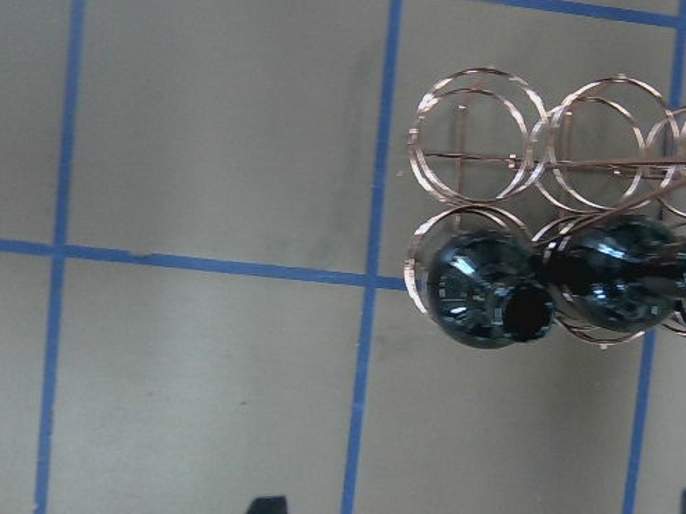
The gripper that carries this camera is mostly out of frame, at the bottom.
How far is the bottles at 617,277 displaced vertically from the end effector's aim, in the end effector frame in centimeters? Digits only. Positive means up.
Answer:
3.6
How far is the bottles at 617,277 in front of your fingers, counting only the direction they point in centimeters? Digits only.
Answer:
20.0
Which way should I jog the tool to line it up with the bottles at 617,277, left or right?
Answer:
right
